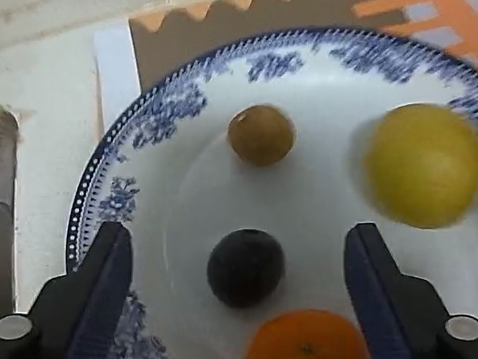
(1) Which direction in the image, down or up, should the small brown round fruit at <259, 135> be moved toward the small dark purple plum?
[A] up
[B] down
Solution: B
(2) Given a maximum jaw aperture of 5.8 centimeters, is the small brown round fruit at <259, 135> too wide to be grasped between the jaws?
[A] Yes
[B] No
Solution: B
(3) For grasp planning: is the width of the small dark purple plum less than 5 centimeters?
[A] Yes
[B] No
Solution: A
